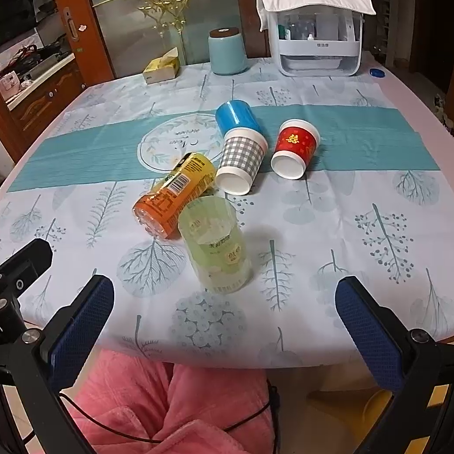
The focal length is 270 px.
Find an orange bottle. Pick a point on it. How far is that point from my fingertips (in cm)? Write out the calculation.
Where the fingertips would meet: at (226, 278), depth: about 12.9 cm
Orange bottle: at (175, 193), depth: about 38.9 cm
Ahead = object depth - fingertip depth = 38.9 - 12.9 = 26.0 cm
Right of the fingertips: about -7.3 cm
Down from the fingertips: about -5.3 cm
Straight-line distance = sqrt(ahead^2 + right^2 + down^2) = sqrt(26.0^2 + (-7.3)^2 + (-5.3)^2) = 27.5 cm
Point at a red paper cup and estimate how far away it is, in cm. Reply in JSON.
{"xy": [294, 148], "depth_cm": 42.2}
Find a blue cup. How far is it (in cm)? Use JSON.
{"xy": [238, 118], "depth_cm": 50.2}
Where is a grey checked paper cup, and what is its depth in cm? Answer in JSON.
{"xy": [240, 161], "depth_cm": 41.7}
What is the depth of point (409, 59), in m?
2.66
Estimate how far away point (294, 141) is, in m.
0.43
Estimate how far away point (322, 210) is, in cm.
40.5
